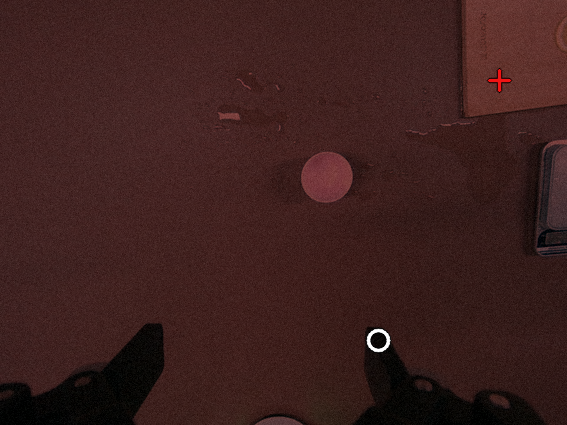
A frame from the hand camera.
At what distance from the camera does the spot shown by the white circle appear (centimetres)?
13.5
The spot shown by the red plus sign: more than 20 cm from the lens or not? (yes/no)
yes
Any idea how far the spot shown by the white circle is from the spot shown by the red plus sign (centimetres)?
58.0
